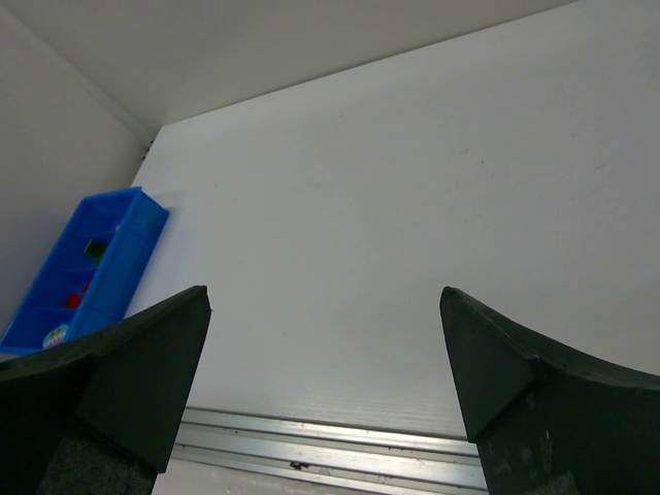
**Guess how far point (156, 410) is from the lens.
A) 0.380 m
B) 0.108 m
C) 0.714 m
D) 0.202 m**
B

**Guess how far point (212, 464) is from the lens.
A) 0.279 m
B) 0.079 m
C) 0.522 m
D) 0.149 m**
C

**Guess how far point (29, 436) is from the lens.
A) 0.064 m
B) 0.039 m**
A

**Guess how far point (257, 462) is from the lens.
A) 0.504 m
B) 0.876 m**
A

